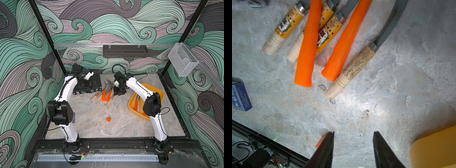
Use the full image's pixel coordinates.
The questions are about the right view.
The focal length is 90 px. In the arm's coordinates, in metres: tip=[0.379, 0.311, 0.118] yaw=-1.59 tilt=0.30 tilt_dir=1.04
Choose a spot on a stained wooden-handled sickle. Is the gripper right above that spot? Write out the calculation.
Stained wooden-handled sickle: pixel (353, 69)
Going straight down, the gripper lands at: (366, 92)
Error right in the picture ≈ -0.022 m
Error up in the picture ≈ 0.047 m
Picture right, in the arm's axes = (cos(yaw), sin(yaw)) = (cos(-1.59), sin(-1.59)) = (-0.019, -1.000)
Picture up, in the arm's axes = (-sin(yaw), cos(yaw)) = (1.000, -0.019)
Move = error right · picture right + error up · picture up = -0.022 · (-0.019, -1.000) + 0.047 · (1.000, -0.019) = (0.047, 0.021) m
New position = tip + move = (0.379, 0.311) + (0.047, 0.021) = (0.426, 0.332) m
Length of the move = √(0.047² + 0.021²) = 0.051 m
Lined up (within 0.02 m)? 0.051 ≥ 0.02, so no
